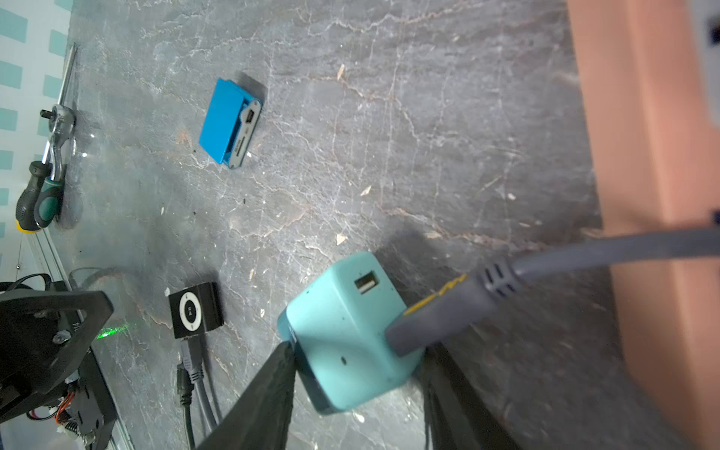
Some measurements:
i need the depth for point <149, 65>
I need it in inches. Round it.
8
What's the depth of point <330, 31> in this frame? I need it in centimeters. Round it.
12
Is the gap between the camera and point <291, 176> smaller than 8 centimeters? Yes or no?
No.
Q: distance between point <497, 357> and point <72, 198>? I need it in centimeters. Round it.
46
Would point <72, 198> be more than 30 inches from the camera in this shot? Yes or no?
No.
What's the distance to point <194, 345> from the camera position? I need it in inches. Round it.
7
